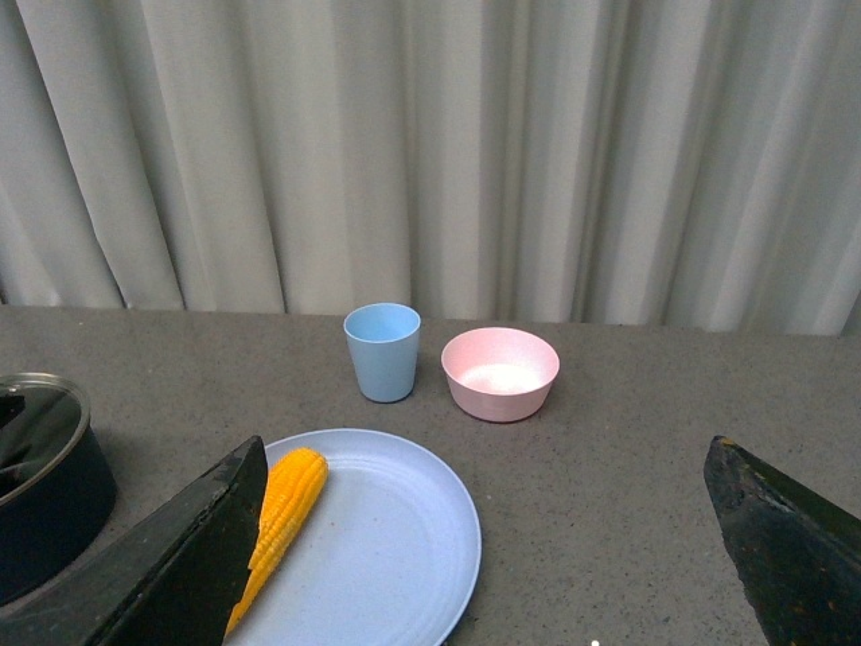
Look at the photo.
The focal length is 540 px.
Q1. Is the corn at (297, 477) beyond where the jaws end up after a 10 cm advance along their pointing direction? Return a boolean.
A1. True

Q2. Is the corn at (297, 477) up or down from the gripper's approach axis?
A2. Down

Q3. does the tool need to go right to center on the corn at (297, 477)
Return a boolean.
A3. False

